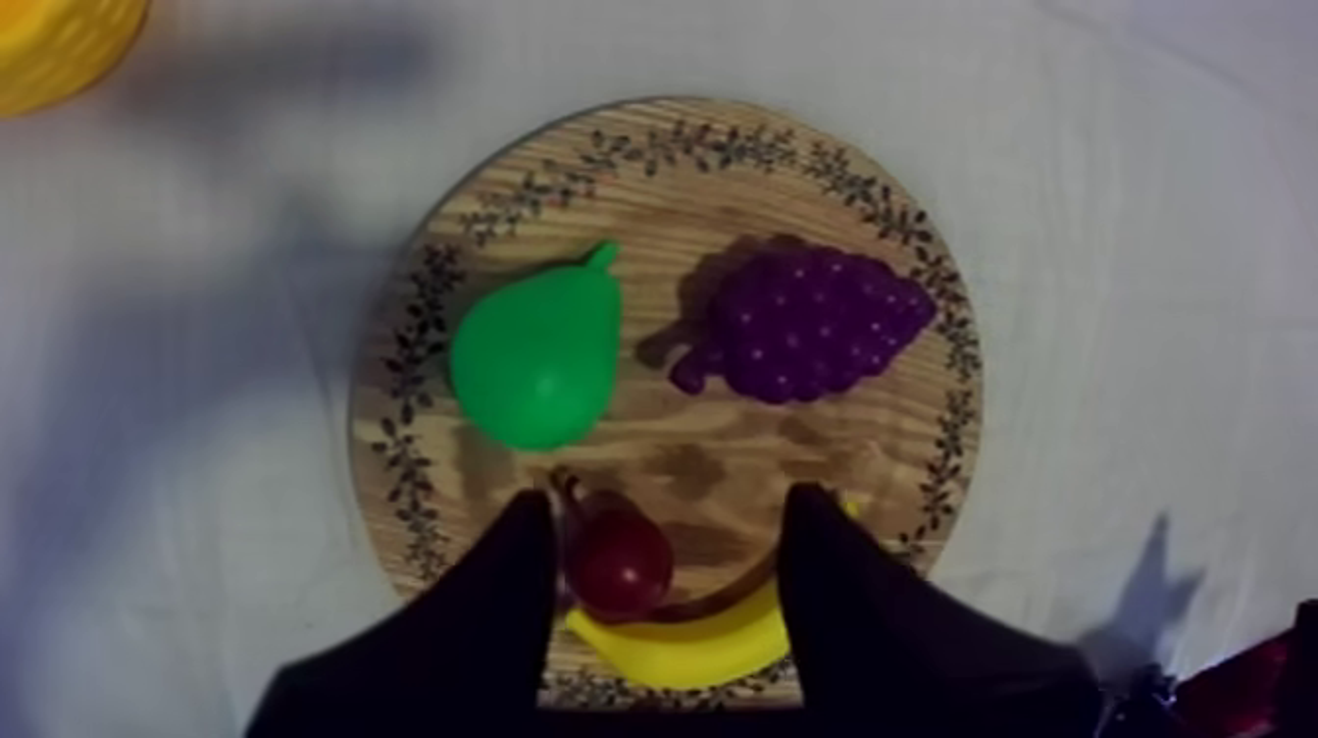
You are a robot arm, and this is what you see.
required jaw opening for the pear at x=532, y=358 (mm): 72
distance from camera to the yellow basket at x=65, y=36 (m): 0.194
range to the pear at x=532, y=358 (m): 0.295
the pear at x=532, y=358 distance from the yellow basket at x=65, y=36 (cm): 23.0
